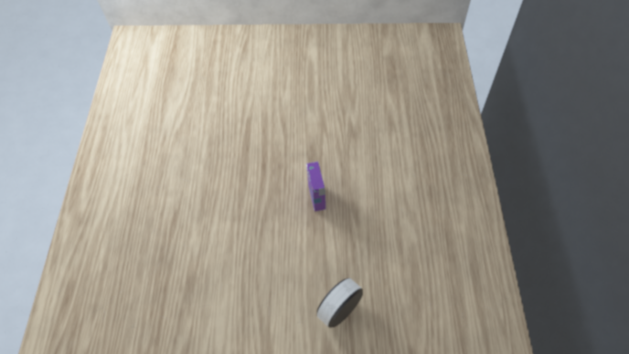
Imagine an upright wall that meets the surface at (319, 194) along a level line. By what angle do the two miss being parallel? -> 0°.
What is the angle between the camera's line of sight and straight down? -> 34°.
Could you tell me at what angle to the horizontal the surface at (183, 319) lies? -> 0°.
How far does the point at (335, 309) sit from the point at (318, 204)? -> 23.6 cm.
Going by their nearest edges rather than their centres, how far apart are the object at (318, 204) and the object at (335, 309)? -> 17.1 cm.
